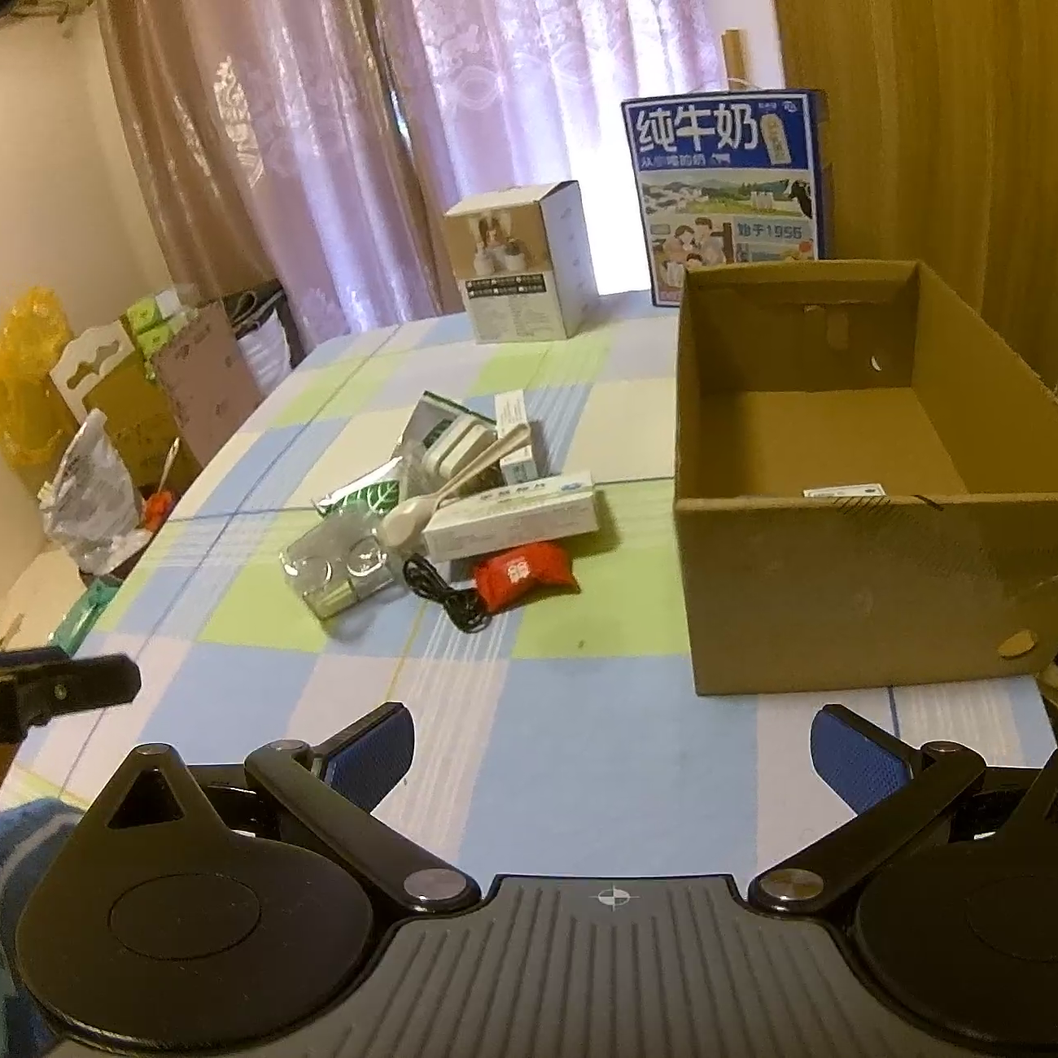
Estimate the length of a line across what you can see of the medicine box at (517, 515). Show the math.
True span ≈ 12.2 cm
Opposite edges: (421, 535), (595, 499)
Span in pixels = √((595 − 421)² + (535 − 499)²) = 178 px
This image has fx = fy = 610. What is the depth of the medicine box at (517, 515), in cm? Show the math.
Distance from the camera = focal length × true span / span in pixels = 610 × 12.2 / 178 = 41.8 cm
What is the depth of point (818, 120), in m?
0.480
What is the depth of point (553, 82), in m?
1.169
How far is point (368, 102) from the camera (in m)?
1.161
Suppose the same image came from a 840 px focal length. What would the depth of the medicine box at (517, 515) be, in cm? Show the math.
Distance from the camera = focal length × true span / span in pixels = 840 × 12.2 / 178 = 57.6 cm
